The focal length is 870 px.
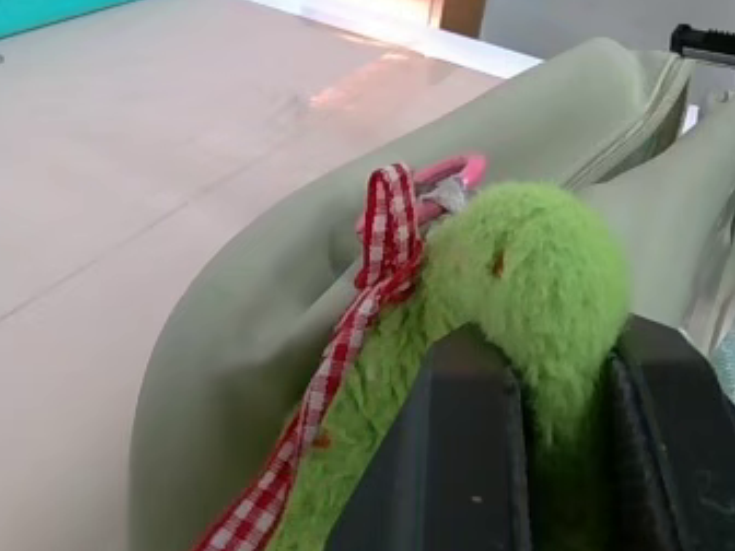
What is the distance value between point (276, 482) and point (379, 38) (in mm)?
671

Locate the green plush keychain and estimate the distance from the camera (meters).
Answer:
(534,283), 0.082 meters

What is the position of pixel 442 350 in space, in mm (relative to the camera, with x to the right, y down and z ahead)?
(7, 7, 83)

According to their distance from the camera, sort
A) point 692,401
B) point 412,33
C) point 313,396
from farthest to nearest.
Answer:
point 412,33
point 313,396
point 692,401

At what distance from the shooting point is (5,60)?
57.0 cm

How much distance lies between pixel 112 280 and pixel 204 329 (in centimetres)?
26.2

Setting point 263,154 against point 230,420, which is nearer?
point 230,420

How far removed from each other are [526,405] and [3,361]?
0.963ft

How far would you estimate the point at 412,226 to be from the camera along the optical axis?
4.09 inches

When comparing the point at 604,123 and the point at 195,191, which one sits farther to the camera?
the point at 195,191

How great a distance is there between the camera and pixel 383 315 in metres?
0.103

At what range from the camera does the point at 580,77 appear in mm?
207

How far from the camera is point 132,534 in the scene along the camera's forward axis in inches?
5.50

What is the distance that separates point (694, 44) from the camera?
0.320 m

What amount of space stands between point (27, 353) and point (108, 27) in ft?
1.250

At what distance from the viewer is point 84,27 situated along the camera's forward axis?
64.3 cm

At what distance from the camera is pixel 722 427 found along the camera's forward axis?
0.225ft

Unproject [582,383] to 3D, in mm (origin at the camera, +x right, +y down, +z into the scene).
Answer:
(20, 10, 79)
